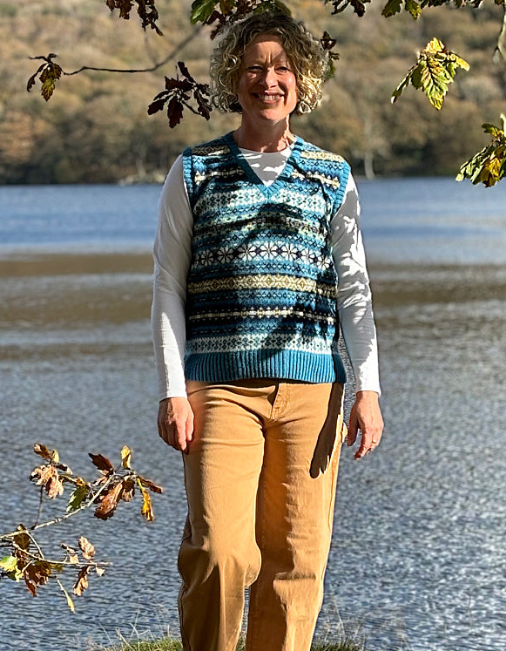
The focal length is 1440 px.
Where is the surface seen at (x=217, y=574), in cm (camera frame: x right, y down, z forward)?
(-9, 65, 374)

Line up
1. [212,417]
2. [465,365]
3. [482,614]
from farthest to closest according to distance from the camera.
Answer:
[465,365] → [482,614] → [212,417]

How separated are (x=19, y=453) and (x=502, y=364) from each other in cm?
525

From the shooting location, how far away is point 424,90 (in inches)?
151

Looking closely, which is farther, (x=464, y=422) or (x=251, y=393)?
(x=464, y=422)

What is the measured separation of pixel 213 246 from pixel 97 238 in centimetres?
3478

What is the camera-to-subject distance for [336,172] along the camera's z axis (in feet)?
13.0

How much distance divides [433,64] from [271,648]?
5.40 feet

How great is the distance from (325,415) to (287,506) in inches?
10.6

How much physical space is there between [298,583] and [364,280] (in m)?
0.85

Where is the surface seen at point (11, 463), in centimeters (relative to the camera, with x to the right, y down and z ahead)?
(-147, 84, 879)

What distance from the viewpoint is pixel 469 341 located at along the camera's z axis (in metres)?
14.5

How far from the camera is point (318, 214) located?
391 cm

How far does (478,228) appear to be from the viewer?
3791 centimetres

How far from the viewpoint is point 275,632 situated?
3940 mm

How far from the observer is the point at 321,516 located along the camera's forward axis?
12.9ft

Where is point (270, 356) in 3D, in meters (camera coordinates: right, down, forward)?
(0.05, 0.08, 3.85)

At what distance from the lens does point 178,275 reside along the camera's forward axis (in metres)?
3.88

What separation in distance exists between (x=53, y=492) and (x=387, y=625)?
2.23 m

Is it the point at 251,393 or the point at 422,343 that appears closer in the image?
the point at 251,393

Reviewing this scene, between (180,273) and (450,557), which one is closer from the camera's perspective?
(180,273)

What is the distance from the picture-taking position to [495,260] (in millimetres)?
25651

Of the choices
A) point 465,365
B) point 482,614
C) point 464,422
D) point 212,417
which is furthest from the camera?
point 465,365
